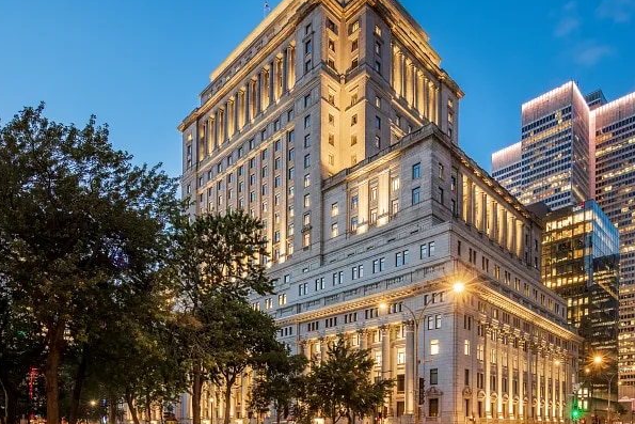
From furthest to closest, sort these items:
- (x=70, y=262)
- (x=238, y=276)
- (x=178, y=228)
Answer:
(x=238, y=276) → (x=178, y=228) → (x=70, y=262)

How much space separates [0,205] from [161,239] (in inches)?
362

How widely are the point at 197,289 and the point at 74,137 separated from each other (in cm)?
1772

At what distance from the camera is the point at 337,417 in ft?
237

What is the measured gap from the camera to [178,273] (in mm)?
48724

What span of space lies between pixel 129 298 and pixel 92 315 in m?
2.42

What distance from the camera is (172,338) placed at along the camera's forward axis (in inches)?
1686

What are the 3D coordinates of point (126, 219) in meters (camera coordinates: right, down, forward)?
(-11.09, 0.42, 37.22)

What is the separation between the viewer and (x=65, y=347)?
44.5 m

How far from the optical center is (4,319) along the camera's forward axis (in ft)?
145

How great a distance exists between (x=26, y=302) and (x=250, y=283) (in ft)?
72.5

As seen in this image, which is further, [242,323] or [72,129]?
[242,323]

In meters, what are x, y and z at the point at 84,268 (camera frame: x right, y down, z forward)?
(-13.59, 3.29, 37.63)

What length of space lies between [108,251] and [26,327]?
37.0 ft

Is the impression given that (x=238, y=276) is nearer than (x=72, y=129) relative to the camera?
No

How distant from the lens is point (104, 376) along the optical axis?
50.0 meters

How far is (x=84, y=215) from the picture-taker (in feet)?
121

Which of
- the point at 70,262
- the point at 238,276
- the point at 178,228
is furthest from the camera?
the point at 238,276

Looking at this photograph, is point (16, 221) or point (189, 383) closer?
point (16, 221)

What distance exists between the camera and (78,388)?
159ft

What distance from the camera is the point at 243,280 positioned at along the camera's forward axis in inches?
2128

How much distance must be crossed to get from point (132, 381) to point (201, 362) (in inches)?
239

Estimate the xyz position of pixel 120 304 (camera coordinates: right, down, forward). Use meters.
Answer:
(-11.98, 5.63, 39.11)
